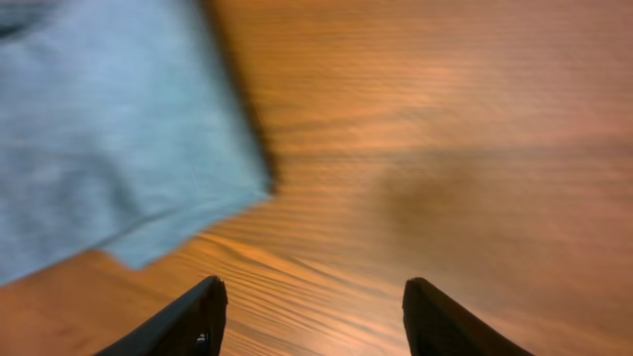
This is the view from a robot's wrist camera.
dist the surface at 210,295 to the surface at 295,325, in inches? About 8.0 in
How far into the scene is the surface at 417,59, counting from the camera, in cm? About 20.9 cm
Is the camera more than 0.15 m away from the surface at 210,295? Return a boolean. False
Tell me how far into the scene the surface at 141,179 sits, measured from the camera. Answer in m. About 0.315 m
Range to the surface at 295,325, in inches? About 10.3 in
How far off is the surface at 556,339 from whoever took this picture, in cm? About 19.0 cm
